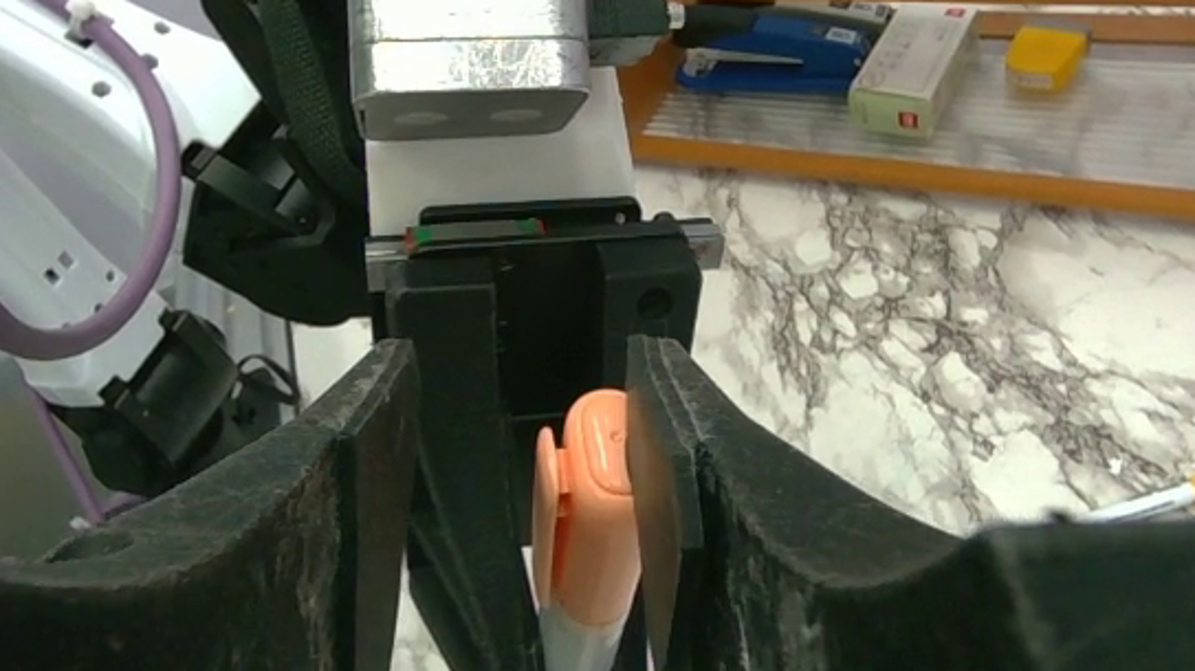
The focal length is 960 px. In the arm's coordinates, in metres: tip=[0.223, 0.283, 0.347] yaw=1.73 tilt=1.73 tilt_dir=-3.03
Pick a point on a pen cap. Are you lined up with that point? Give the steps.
Pen cap: at (586, 540)
Where the gripper would land if lowered straight down: (555, 418)
Gap right in the image ≈ 0.004 m
Gap up in the image ≈ -0.021 m
Image right, in the arm's axes = (cos(yaw), sin(yaw)) = (cos(1.73), sin(1.73)) = (-0.159, 0.987)
Image up, in the arm's axes = (-sin(yaw), cos(yaw)) = (-0.987, -0.159)
Move = gap right × image right + gap up × image up = 0.004 × (-0.159, 0.987) + (-0.021) × (-0.987, -0.159) = (0.020, 0.007) m
Target = tip + move = (0.223, 0.283) + (0.020, 0.007) = (0.243, 0.290) m
Distance to move = √(0.020² + 0.007²) = 0.021 m
Lined up (within 0.02 m)? 0.021 ≥ 0.02, so no
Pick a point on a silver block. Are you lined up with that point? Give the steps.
Silver block: at (469, 34)
Where the gripper would land if lowered straight down: (555, 418)
Gap right in the image ≈ -0.001 m
Gap up in the image ≈ 0.044 m
Image right, in the arm's axes = (cos(yaw), sin(yaw)) = (cos(1.73), sin(1.73)) = (-0.159, 0.987)
Image up, in the arm's axes = (-sin(yaw), cos(yaw)) = (-0.987, -0.159)
Move = gap right × image right + gap up × image up = -0.001 × (-0.159, 0.987) + 0.044 × (-0.987, -0.159) = (-0.043, -0.008) m
Target = tip + move = (0.223, 0.283) + (-0.043, -0.008) = (0.180, 0.275) m
Distance to move = √((-0.043)² + (-0.008)²) = 0.044 m
Lined up (within 0.02 m)? 0.044 ≥ 0.02, so no
